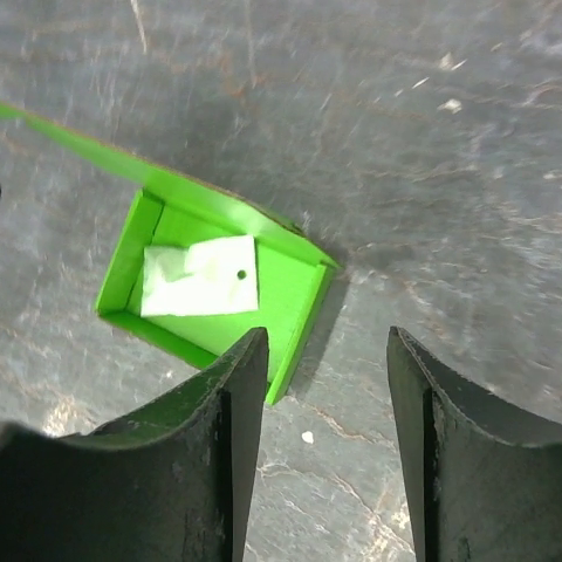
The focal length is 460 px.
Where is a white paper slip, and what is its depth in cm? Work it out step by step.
Position in the image: (203, 280)
Edge pixels: (195, 243), (200, 314)
Size in the image = sqrt((200 - 195)^2 + (314 - 243)^2) = 71 px
Real size: about 4.4 cm
Distance = focal length * real size / size in the image = 460 * 4.4 / 71 = 28.5 cm
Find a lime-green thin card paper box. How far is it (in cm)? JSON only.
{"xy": [179, 211], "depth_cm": 29.0}
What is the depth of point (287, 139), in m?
0.276
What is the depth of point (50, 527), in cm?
4.0
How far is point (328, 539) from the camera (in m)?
0.256
